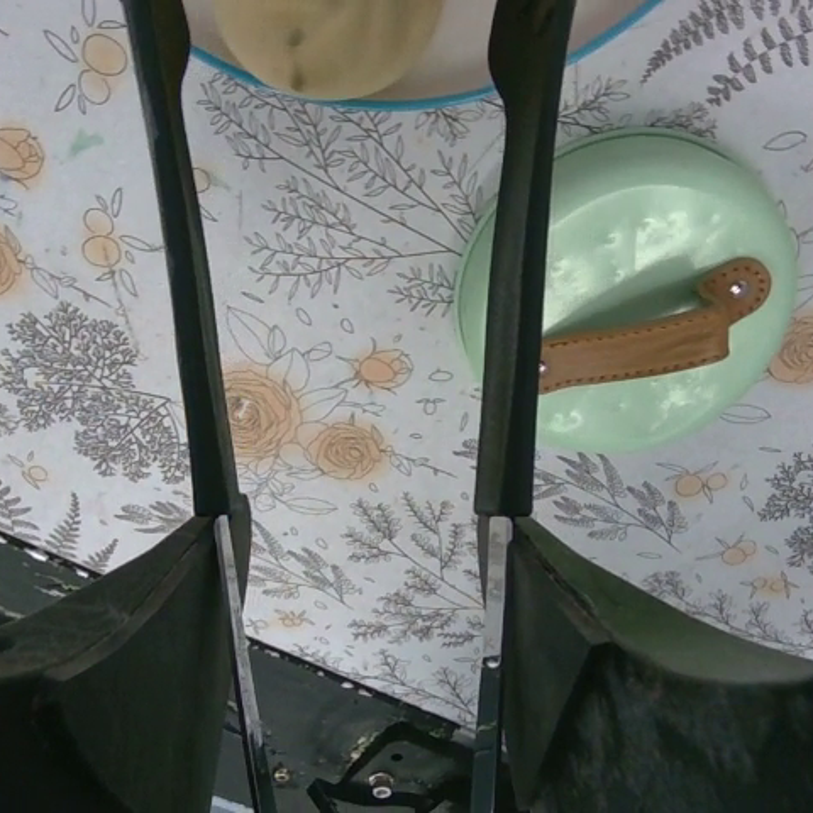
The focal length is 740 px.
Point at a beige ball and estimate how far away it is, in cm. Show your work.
Location: (327, 49)
Edges: (231, 49), (424, 49)
Apparent span = 424 - 231 = 193 px
Actual span ≈ 4.8 cm
Distance from the camera = focal length · actual span / apparent span = 740 · 4.8 / 193 = 18.4 cm
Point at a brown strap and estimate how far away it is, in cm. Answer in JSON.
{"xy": [676, 342], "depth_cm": 21.9}
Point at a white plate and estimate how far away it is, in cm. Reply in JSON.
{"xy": [447, 80], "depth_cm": 20.1}
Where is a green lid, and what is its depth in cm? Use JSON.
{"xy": [663, 210], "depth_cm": 21.5}
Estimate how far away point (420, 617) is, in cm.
33.7
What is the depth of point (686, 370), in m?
0.223
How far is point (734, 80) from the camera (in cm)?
21.7
